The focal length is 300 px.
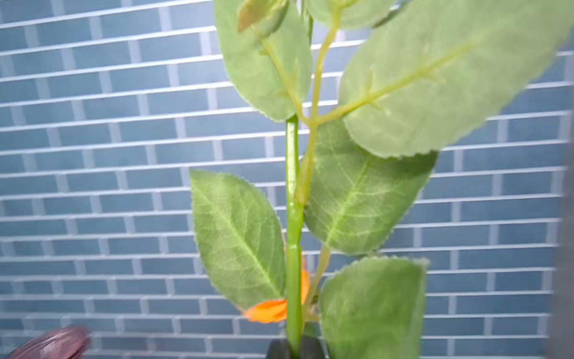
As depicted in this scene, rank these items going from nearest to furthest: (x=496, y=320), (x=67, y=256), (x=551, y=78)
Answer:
(x=551, y=78) → (x=496, y=320) → (x=67, y=256)

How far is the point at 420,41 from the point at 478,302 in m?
0.62

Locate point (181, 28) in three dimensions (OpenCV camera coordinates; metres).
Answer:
(-0.176, -0.235, 0.506)

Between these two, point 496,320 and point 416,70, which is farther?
point 496,320

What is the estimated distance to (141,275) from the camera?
0.61m

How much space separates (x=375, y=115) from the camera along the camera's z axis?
8.4 centimetres

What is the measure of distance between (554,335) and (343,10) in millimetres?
722

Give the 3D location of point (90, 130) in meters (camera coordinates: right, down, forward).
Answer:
(-0.361, -0.084, 0.558)

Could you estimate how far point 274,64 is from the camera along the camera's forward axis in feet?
0.30

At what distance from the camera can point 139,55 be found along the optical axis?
1.713 ft

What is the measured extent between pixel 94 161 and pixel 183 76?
0.23m

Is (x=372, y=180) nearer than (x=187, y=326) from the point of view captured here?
Yes

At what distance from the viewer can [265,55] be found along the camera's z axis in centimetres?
9.3

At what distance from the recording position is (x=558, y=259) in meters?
0.52

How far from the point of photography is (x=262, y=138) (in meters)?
0.53

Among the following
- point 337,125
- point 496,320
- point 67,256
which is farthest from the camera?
point 67,256

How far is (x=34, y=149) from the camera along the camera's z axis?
0.58 metres

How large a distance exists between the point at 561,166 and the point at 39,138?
0.92 m

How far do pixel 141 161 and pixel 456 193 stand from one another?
562mm

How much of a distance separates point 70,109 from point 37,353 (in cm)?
37.1

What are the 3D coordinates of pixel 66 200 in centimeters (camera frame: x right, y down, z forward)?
(-42.8, 3.8, 59.0)

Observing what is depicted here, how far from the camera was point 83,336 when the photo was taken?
44.4 centimetres

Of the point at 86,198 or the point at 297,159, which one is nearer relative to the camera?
the point at 297,159
